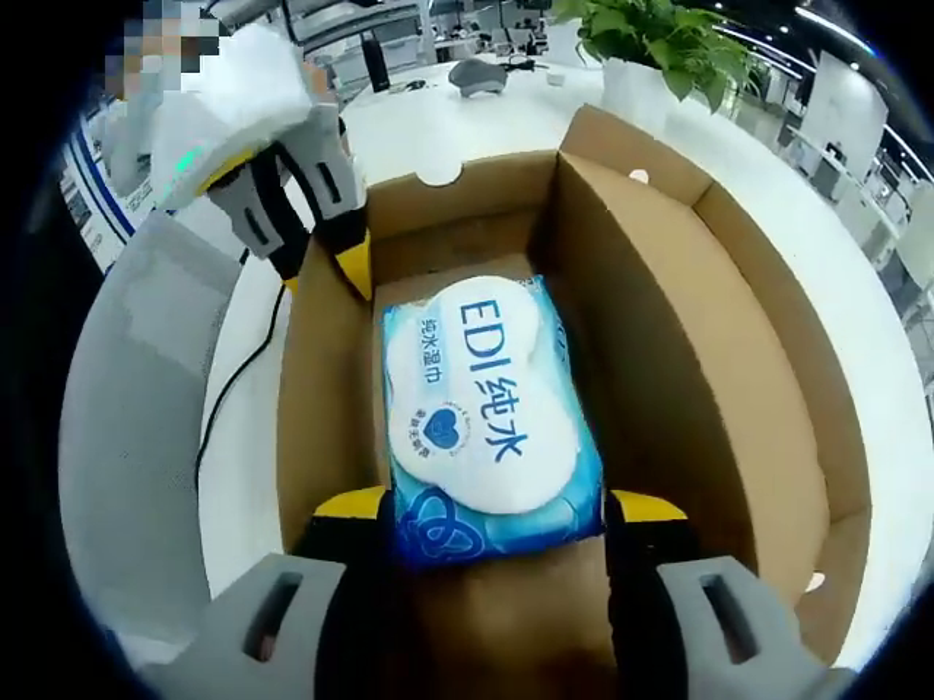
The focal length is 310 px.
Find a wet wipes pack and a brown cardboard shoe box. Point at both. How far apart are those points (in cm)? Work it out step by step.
Wet wipes pack: pixel (493, 460), depth ≈ 10.7 cm
Brown cardboard shoe box: pixel (708, 375), depth ≈ 8.7 cm
Offset across the image ≈ 8.0 cm
Depth offset = 10.7 - 8.7 = 2.0 cm
Straight-line distance = √(offset across the image² + depth offset²) = √(8.0² + 2.0²) = 8.2 cm
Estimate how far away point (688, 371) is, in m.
0.096
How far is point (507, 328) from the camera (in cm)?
13.3
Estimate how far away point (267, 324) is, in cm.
22.9
